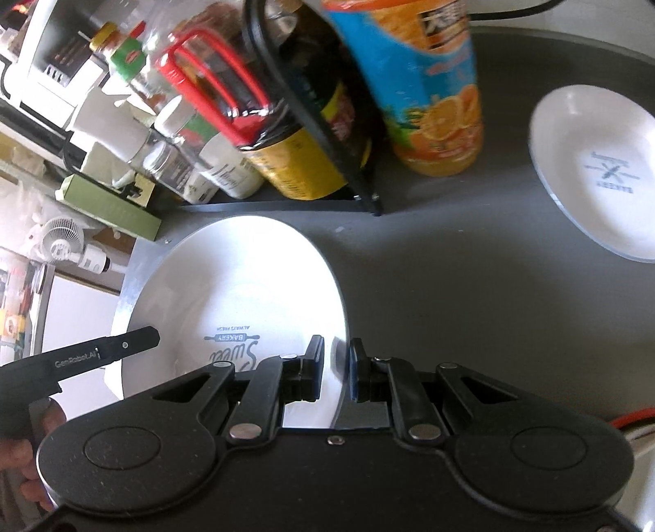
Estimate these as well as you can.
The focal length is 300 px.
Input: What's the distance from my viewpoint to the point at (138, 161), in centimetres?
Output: 31 cm
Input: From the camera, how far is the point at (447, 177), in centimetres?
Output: 26 cm
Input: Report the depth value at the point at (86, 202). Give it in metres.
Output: 0.31 m
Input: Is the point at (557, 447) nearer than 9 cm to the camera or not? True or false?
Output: true
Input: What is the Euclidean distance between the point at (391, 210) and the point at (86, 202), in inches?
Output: 16 in
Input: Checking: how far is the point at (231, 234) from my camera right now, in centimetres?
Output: 20 cm
